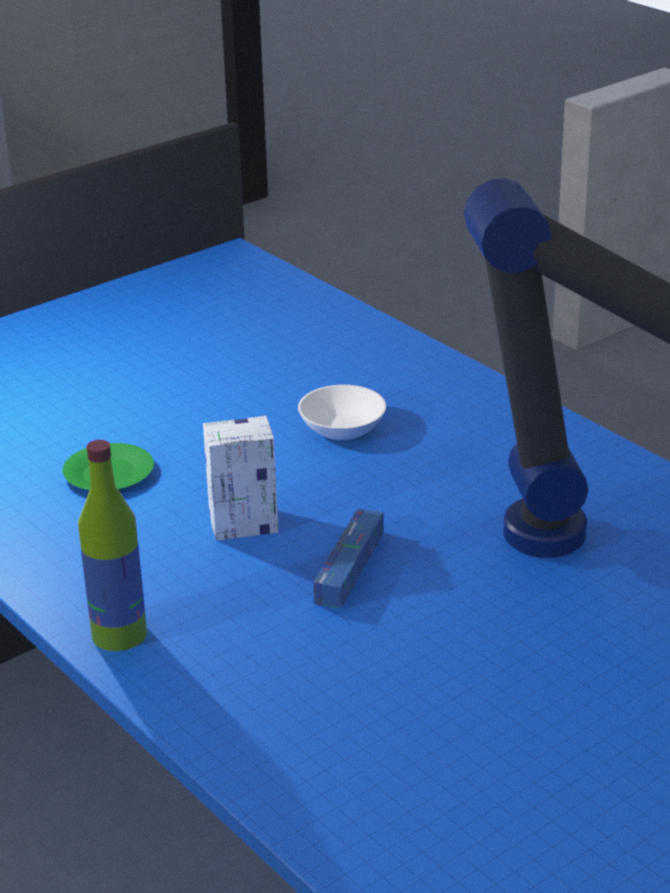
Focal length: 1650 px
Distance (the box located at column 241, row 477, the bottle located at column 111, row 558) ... 0.31 m
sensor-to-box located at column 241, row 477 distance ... 2.39 m
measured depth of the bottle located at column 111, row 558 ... 2.14 m
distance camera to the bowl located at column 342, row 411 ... 2.74 m
